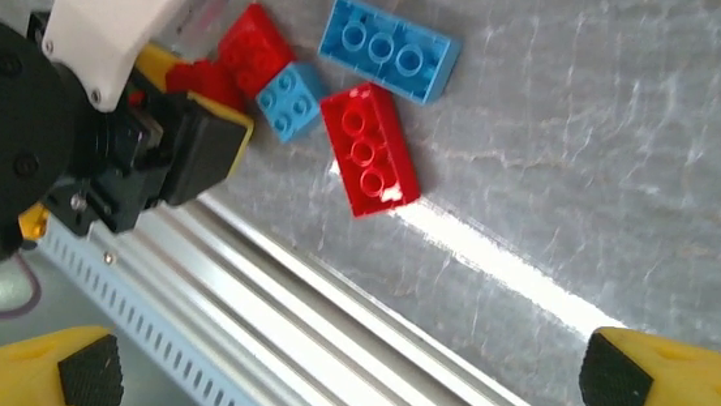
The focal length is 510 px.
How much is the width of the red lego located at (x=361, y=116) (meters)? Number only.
0.036
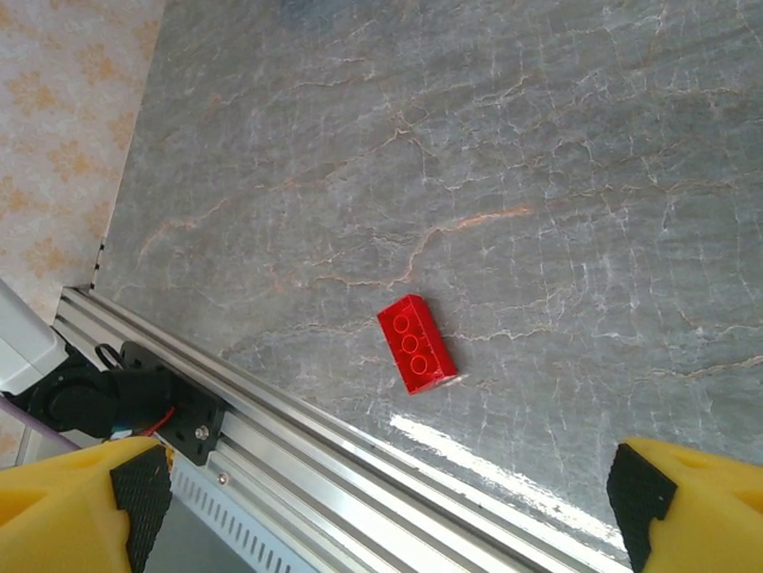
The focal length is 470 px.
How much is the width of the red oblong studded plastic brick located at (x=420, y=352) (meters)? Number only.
0.036
